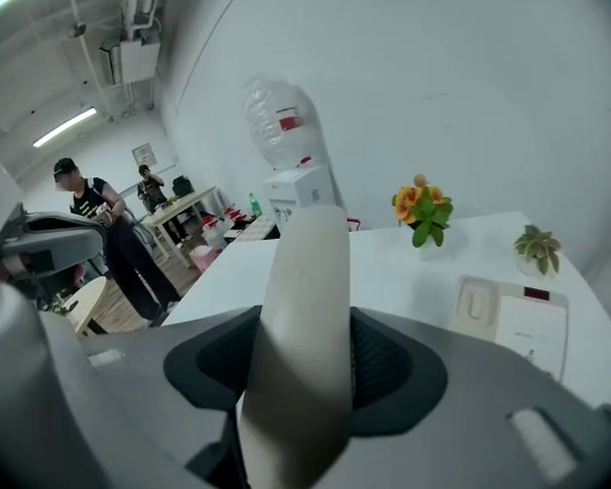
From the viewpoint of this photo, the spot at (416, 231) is 9.8 in away.
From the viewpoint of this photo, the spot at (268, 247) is 20.2 in away.
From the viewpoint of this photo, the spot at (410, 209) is 9.8 in away.
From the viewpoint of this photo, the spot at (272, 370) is 3.2 in away.
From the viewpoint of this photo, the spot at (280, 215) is 39.8 in away.
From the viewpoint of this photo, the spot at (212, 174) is 89.3 in away.
